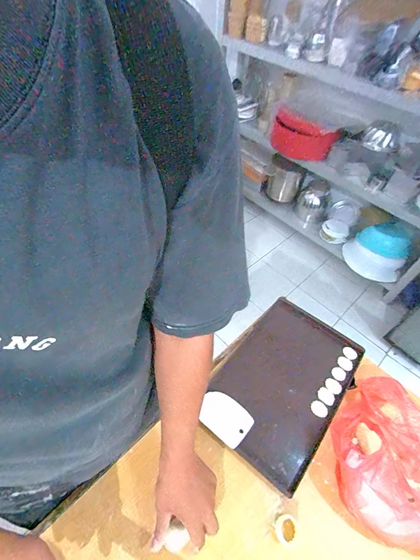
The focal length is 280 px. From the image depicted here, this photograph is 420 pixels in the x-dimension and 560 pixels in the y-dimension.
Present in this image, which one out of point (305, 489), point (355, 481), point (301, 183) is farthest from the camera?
point (301, 183)

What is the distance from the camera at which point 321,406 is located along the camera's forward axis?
2.035 ft

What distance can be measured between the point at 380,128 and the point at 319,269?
83.9 centimetres

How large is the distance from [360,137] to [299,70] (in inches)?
18.41

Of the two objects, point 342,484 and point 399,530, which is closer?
point 399,530

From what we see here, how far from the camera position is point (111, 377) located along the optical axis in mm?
318

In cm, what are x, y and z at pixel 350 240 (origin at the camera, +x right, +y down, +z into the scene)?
(89.7, -25.3, 181.3)

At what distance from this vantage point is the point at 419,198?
4.994ft

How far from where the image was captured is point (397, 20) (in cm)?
108.6

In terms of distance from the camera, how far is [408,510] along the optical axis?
0.436 m

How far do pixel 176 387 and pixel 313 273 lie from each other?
168.7 cm

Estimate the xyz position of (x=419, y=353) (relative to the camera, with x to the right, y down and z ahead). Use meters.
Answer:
(1.155, 0.406, 1.571)

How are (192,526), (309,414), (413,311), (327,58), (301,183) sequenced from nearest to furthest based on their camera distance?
1. (192,526)
2. (309,414)
3. (327,58)
4. (413,311)
5. (301,183)

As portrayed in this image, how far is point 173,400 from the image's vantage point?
0.411 metres

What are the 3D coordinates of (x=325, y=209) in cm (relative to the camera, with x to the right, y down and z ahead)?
(77.2, -46.9, 189.5)

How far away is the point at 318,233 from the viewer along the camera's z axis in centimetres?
191.6

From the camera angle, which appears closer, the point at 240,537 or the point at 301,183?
the point at 240,537

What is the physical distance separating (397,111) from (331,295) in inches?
40.04

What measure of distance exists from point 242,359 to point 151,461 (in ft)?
0.942

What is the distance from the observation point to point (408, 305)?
5.298 ft

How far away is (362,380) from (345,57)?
1.385m

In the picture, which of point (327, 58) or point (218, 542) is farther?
point (327, 58)

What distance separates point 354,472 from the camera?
1.578 ft
